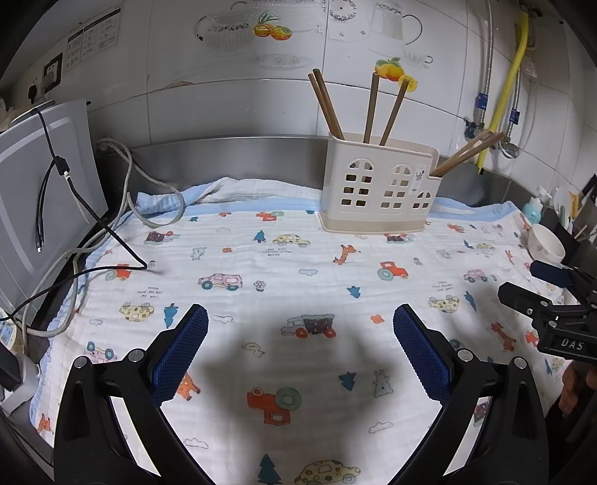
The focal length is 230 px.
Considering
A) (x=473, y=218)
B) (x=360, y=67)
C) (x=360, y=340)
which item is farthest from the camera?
(x=473, y=218)

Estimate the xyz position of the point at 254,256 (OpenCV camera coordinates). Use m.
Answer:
(-0.059, 0.019, 0.291)

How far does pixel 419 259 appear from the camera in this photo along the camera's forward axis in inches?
12.25

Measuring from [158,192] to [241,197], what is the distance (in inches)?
6.88

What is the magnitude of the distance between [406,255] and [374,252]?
0.168 ft

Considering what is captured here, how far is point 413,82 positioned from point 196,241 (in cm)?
49.5

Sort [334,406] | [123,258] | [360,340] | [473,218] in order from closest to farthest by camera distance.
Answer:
1. [334,406]
2. [360,340]
3. [123,258]
4. [473,218]

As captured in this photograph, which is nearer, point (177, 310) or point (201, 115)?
point (177, 310)

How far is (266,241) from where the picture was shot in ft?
1.042

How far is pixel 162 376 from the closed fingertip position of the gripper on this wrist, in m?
0.087

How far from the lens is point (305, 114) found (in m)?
0.373

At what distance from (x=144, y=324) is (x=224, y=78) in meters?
0.390

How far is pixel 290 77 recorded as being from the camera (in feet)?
1.073

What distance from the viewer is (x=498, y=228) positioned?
0.417 m

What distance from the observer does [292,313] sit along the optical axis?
0.748 feet

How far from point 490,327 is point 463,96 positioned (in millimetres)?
488

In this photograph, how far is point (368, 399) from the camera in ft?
0.519

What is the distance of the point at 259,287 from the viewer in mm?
252

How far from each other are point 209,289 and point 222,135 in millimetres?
278

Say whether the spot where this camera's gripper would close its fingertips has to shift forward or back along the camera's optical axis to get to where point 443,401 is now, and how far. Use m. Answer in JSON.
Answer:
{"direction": "back", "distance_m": 0.078}

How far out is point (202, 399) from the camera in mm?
146

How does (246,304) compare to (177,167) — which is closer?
(246,304)

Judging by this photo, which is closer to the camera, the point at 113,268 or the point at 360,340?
the point at 360,340

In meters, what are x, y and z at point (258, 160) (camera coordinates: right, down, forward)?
(-0.077, -0.145, 0.389)

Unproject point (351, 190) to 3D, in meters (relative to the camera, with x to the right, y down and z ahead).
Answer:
(0.070, -0.071, 0.311)

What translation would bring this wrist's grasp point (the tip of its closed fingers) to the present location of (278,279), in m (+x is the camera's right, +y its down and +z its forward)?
(-0.026, 0.009, 0.133)

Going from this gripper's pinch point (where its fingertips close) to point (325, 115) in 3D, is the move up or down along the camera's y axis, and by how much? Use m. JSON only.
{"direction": "up", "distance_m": 0.192}
